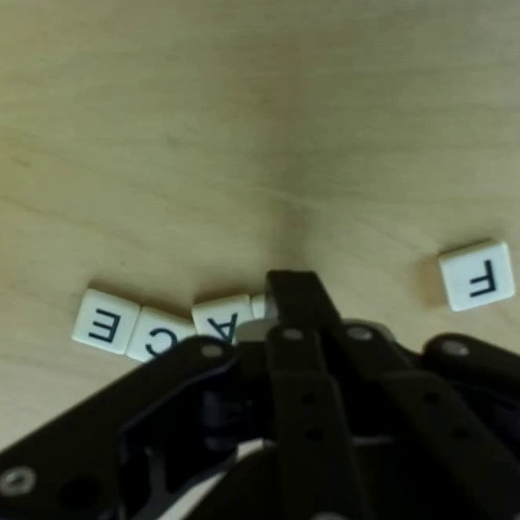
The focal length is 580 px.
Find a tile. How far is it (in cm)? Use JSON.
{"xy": [474, 265], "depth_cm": 17.1}
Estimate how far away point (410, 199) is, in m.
0.167
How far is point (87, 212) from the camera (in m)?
0.174
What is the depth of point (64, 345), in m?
0.194
